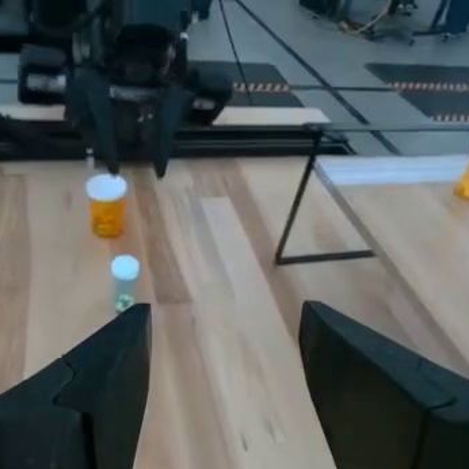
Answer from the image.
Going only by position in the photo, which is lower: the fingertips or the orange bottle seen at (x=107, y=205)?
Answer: The fingertips
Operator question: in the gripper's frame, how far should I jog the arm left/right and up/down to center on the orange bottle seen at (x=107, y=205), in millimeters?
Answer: Left by 102 millimeters, down by 77 millimeters
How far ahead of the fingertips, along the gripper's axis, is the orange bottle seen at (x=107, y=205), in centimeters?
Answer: 39.1 centimeters
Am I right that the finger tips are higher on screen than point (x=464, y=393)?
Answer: Yes
